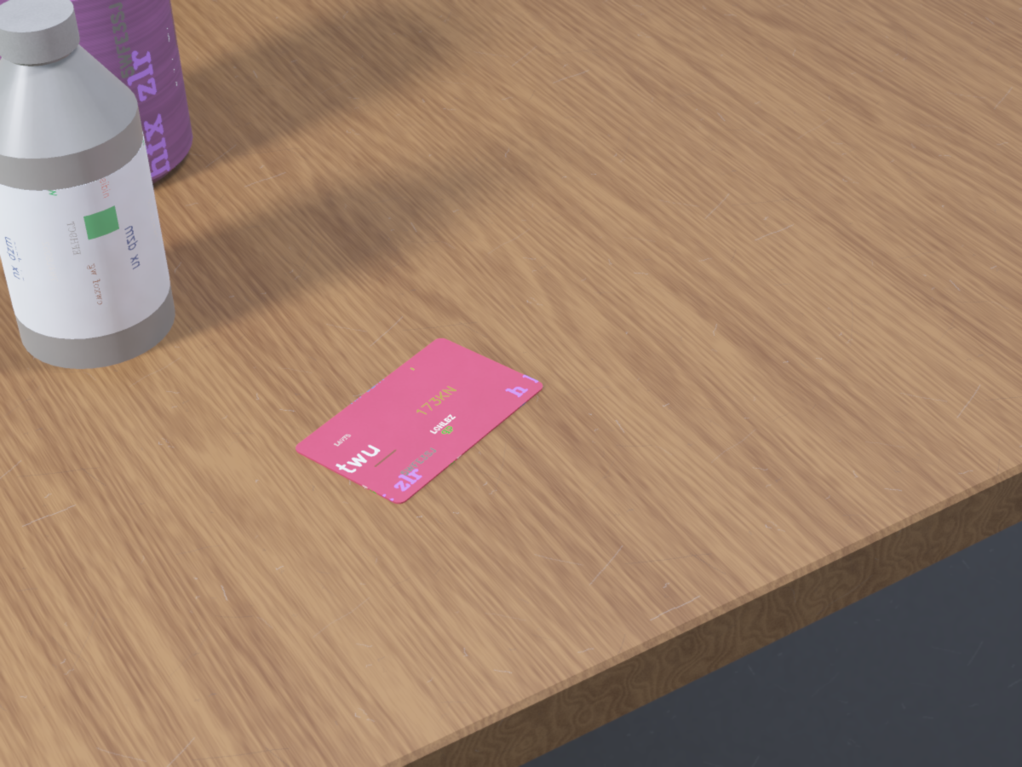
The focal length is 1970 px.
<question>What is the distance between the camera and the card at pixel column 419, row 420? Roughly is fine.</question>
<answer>I'd estimate 75cm.</answer>
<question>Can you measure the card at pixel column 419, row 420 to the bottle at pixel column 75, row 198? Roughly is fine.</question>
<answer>I'd say 15cm.</answer>
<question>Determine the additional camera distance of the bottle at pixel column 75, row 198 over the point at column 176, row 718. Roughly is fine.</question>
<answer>10cm behind.</answer>
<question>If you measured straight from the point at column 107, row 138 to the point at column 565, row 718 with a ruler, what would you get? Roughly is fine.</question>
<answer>approx 28cm</answer>
